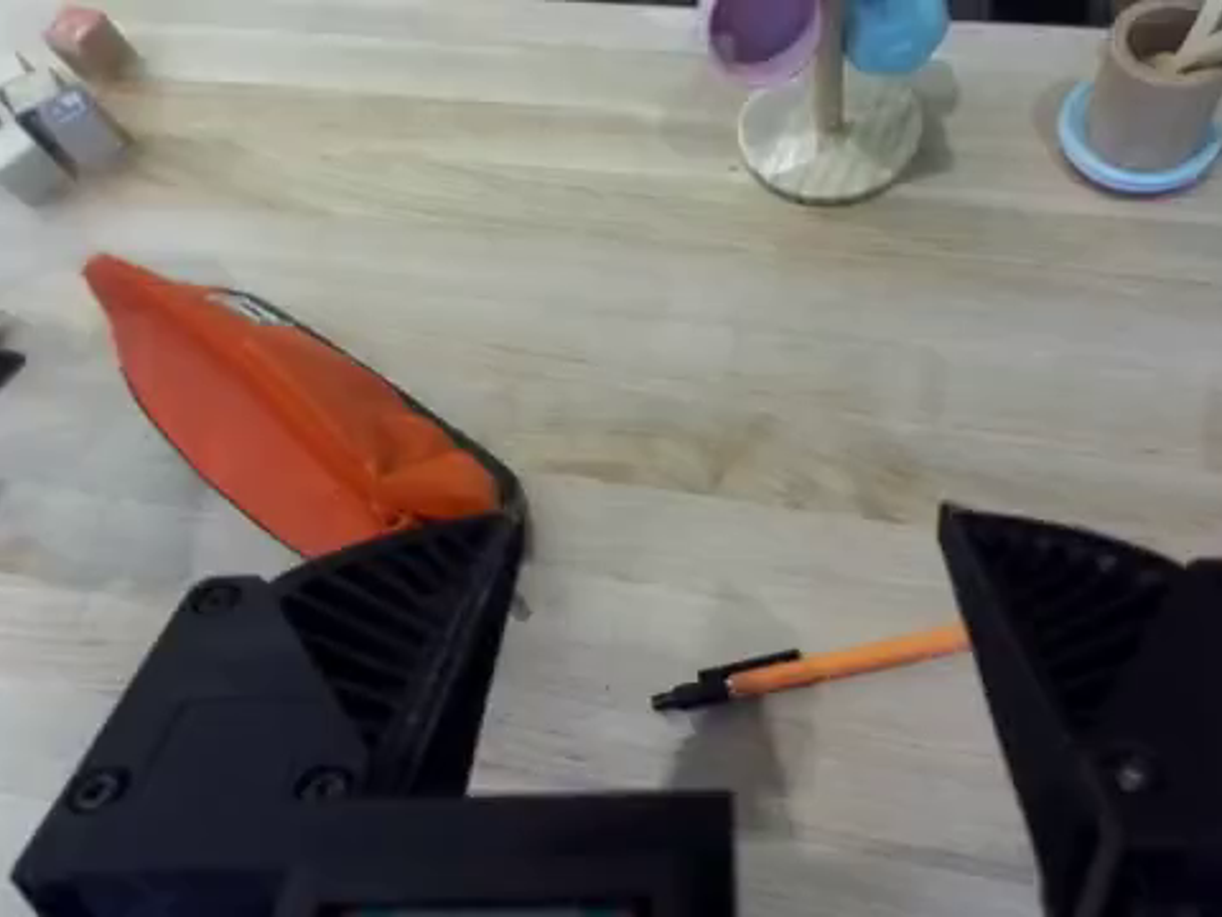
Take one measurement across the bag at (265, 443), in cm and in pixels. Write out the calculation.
Actual span ≈ 8.5 cm
Opposite edges: (227, 498), (335, 347)
Apparent span = √((335 - 227)² + (498 - 347)²) = 186 px
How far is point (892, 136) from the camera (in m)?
0.499
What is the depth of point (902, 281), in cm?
46.8
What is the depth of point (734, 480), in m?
0.432
